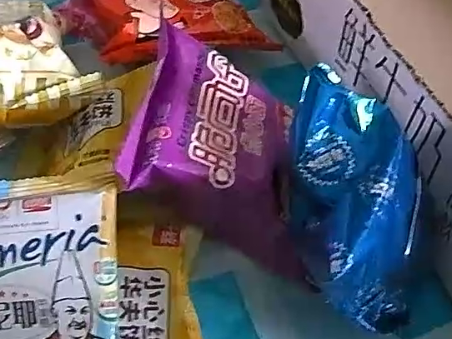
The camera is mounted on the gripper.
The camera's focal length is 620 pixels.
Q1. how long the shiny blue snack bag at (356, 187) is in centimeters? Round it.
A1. Roughly 8 centimeters.

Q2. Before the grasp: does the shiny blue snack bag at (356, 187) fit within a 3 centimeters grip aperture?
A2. No.

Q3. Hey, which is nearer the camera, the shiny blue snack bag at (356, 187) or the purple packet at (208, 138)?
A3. The shiny blue snack bag.

